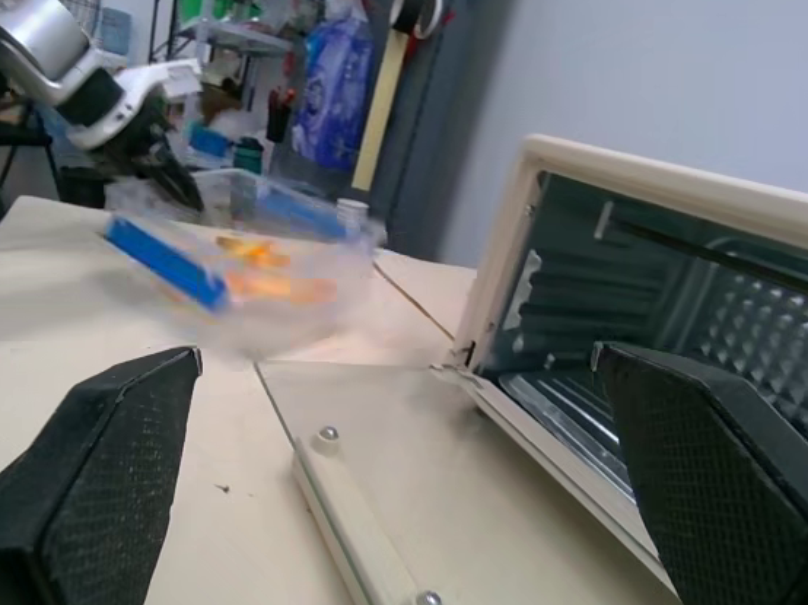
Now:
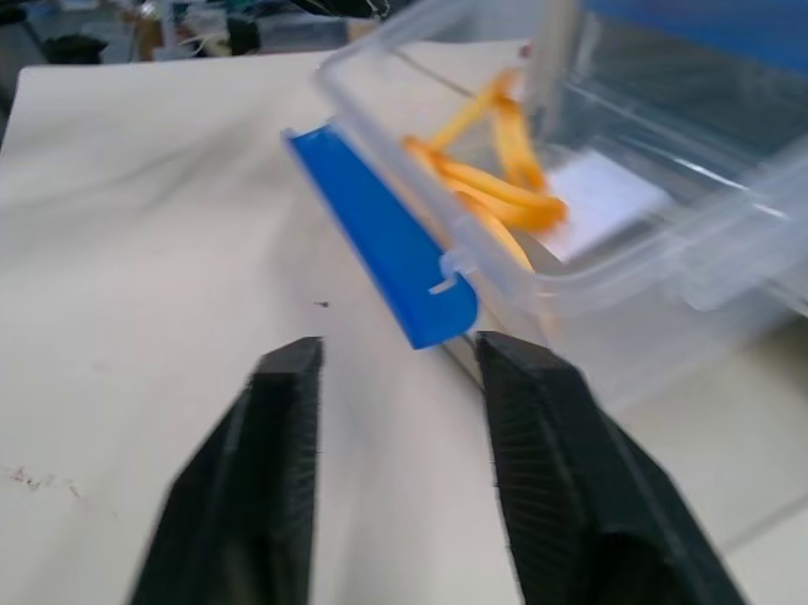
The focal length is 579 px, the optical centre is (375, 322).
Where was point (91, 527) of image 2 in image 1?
out of view
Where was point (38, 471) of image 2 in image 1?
out of view
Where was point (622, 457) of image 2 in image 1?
on the gripper
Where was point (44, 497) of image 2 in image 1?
out of view
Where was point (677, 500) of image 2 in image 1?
on the gripper
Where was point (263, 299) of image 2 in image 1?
hidden
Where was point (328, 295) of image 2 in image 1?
[235, 480]
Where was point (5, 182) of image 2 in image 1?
out of view
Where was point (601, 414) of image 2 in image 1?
on the gripper
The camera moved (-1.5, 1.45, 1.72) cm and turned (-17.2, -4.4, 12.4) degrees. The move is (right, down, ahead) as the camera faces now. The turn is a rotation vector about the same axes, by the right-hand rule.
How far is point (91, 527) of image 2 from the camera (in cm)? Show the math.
Same point in image 1: out of view, so can't triangulate
Estimated depth ≈ 19.1 cm
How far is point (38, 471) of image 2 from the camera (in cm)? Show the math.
Same point in image 1: out of view, so can't triangulate
Estimated depth ≈ 20.5 cm
